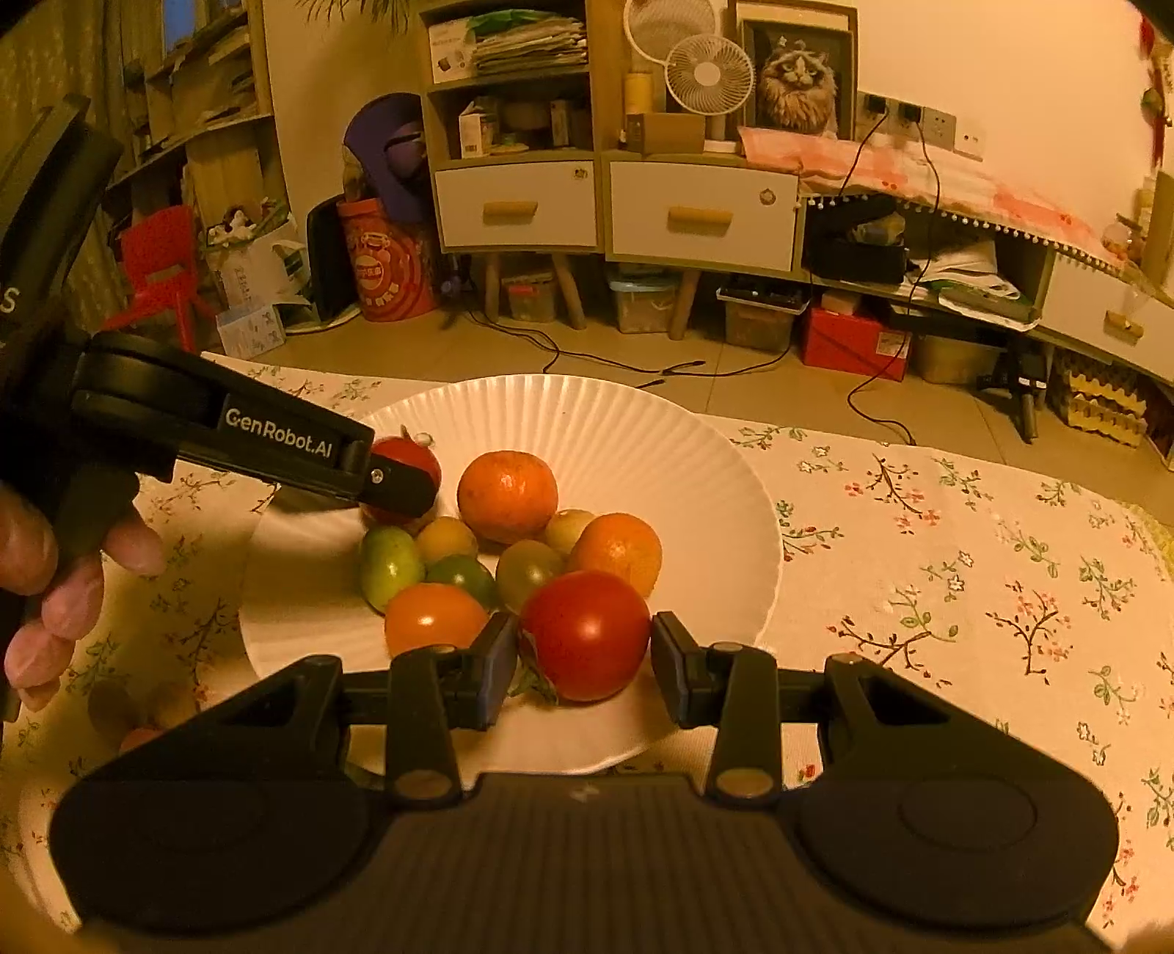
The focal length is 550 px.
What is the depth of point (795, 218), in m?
0.861
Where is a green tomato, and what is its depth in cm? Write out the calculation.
Position in the image: (527, 564)
Opposite edges: (499, 593), (549, 547)
Size in pixels = sqrt((549 - 499)**2 + (593 - 547)**2) = 68 px
Real size ~ 2.6 cm
Distance = focal length * real size / size in pixels = 550 * 2.6 / 68 = 21.0 cm
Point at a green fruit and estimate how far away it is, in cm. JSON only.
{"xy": [389, 561], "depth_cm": 19.5}
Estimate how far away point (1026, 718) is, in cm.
15.0
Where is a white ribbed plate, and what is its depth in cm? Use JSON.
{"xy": [621, 448], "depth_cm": 25.7}
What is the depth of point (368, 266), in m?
1.242
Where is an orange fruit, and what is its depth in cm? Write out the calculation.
Position in the image: (617, 544)
Opposite edges: (580, 536), (661, 564)
Size in pixels = sqrt((661 - 580)**2 + (564 - 536)**2) = 86 px
Real size ~ 3.0 cm
Distance = focal length * real size / size in pixels = 550 * 3.0 / 86 = 19.2 cm
